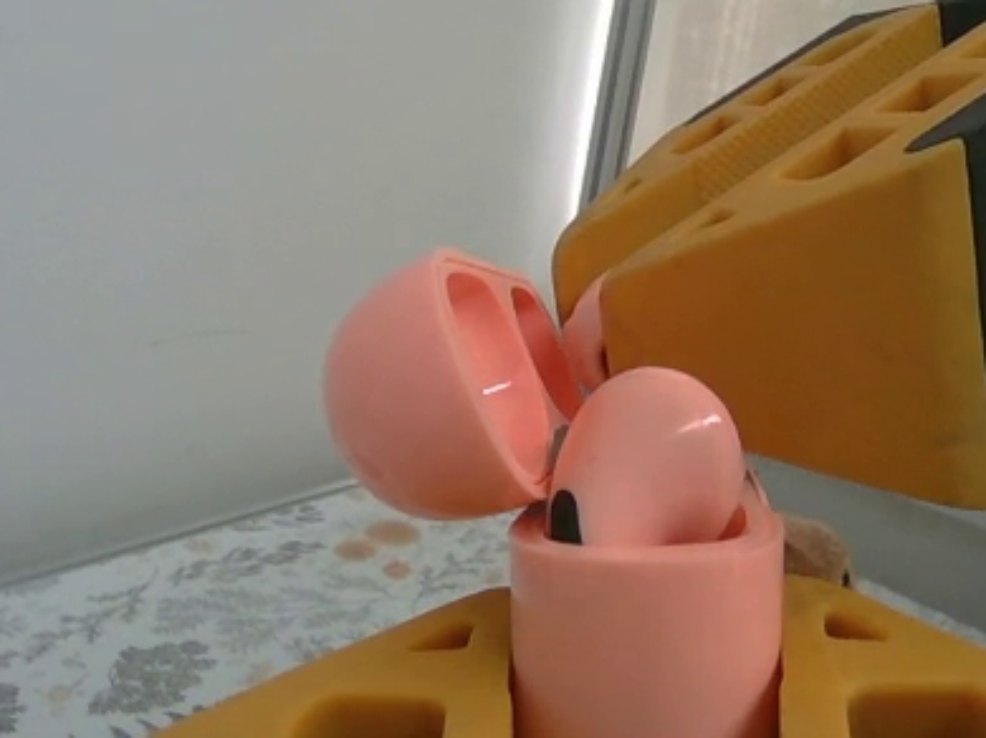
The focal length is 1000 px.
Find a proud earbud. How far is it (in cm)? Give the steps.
Pixel: (651, 456)
Edges: (557, 457), (742, 457)
Apparent span = 742 - 557 = 185 px
Actual span ≈ 1.4 cm
Depth = focal length · actual span / apparent span = 1000 · 1.4 / 185 = 7.6 cm
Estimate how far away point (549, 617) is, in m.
0.070
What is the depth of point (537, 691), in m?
0.072
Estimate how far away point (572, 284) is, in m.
0.122
